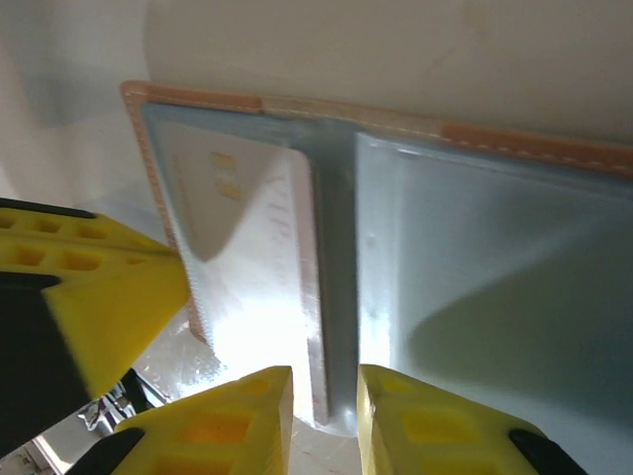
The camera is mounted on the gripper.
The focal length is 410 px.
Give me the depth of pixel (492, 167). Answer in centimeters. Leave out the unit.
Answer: 6.7
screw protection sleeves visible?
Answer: No
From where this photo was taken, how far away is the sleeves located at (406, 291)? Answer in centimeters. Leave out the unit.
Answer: 8.7
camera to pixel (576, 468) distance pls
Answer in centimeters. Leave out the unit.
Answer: 5.4
